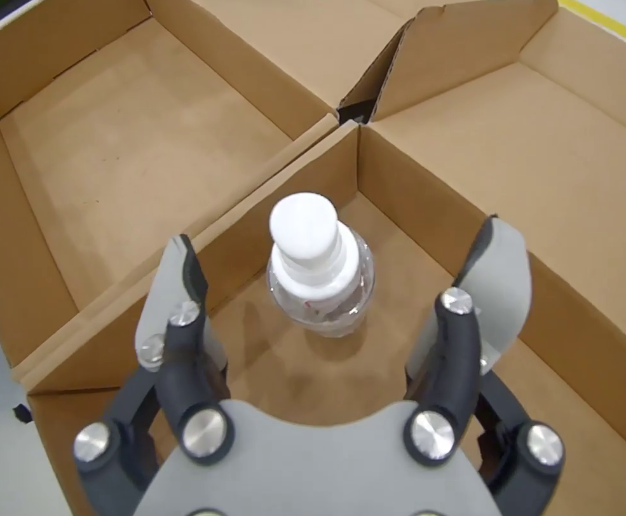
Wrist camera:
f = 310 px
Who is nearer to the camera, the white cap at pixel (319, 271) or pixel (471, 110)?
the white cap at pixel (319, 271)
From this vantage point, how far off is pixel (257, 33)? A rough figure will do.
20 centimetres
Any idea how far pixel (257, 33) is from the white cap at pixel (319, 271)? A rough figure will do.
21 centimetres
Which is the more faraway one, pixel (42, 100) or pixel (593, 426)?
pixel (42, 100)
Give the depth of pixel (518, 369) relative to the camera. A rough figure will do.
18 centimetres
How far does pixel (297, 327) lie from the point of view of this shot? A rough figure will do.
20 centimetres
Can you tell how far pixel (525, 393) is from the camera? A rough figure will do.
17 centimetres
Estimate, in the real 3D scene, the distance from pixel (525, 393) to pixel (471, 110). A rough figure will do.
18 centimetres
